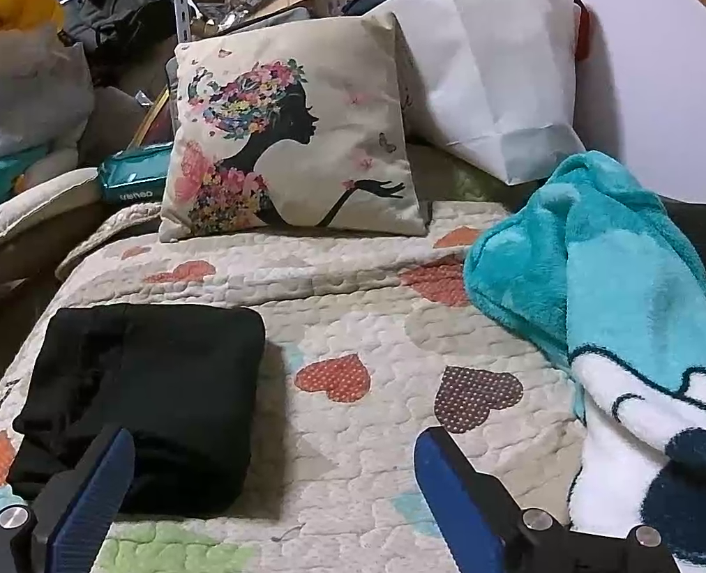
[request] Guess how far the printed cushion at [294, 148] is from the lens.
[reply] About 543 millimeters from the camera.
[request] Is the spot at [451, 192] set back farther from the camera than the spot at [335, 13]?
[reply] nope
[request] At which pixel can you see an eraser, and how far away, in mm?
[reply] I don't see an eraser.
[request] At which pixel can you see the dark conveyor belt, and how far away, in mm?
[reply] I can't spot any dark conveyor belt.
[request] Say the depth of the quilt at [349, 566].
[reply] It's about 215 millimeters away.
